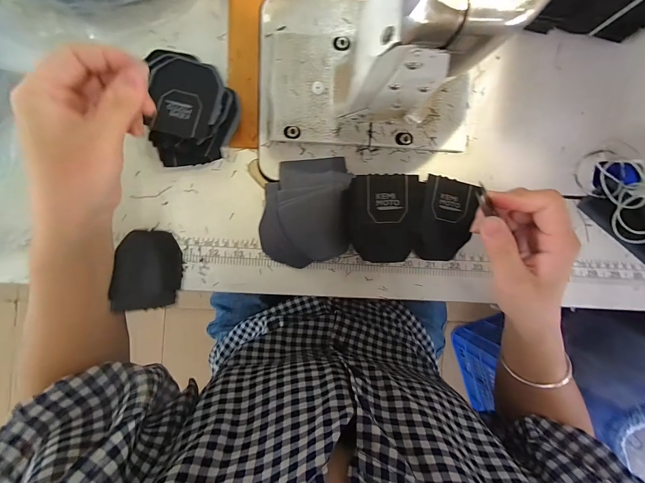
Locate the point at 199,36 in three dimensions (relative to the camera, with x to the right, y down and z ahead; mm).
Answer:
(-127, -213, 314)

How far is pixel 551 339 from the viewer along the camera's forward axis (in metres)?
0.26

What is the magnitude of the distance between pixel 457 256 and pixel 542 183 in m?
0.12

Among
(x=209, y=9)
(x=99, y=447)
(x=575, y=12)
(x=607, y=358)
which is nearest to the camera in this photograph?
(x=99, y=447)

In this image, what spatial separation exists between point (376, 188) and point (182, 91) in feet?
0.65

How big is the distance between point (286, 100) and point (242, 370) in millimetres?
268

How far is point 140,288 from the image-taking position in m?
0.27

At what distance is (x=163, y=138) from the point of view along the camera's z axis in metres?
0.28

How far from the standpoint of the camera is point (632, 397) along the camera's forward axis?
0.53m

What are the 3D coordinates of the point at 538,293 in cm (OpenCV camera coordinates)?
(16.0, 3.8, 22.4)

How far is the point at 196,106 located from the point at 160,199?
0.10m

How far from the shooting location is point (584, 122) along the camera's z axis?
31.3cm

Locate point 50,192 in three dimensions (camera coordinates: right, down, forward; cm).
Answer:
(-16.8, -3.0, 18.6)

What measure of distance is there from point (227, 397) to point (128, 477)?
0.274ft

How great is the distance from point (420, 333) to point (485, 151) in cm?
28.4

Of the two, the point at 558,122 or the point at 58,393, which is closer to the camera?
the point at 58,393

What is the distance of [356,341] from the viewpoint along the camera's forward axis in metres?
0.38

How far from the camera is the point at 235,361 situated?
334mm

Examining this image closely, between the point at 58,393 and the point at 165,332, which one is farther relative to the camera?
the point at 165,332

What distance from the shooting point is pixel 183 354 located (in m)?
1.04

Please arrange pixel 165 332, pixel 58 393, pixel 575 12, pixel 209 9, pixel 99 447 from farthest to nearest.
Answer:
1. pixel 165 332
2. pixel 209 9
3. pixel 575 12
4. pixel 58 393
5. pixel 99 447

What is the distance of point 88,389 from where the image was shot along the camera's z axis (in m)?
0.24

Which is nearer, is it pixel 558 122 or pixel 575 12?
pixel 575 12
